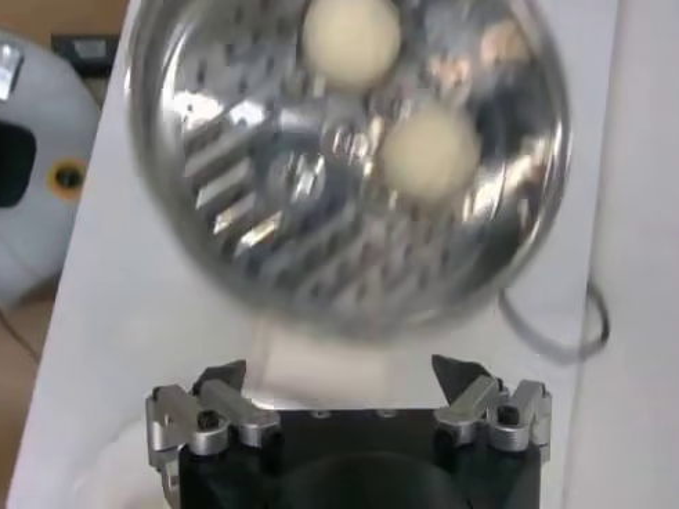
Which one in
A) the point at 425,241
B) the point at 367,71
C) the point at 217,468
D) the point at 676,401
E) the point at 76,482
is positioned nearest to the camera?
the point at 217,468

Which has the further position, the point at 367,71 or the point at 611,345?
the point at 611,345

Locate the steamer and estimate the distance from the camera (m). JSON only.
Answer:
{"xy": [221, 166], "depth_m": 0.337}

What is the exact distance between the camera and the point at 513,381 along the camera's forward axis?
1.748 feet

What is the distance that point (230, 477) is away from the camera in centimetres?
13.2

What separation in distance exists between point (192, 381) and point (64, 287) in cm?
15.8

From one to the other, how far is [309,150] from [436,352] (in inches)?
11.16

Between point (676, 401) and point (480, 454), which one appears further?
point (676, 401)

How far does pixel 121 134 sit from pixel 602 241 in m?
0.570

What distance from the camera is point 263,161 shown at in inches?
13.58

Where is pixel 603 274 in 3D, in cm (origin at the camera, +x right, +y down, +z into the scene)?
(32.1, 2.5, 56.3)

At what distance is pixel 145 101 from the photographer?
0.926ft

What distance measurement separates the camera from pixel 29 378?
1047 mm

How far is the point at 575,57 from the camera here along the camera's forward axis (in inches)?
23.29

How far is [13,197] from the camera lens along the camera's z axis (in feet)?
2.845

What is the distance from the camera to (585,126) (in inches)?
23.03

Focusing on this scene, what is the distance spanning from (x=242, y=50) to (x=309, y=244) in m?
0.157

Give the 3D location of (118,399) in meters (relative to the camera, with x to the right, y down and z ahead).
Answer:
(-0.220, 0.143, 0.439)
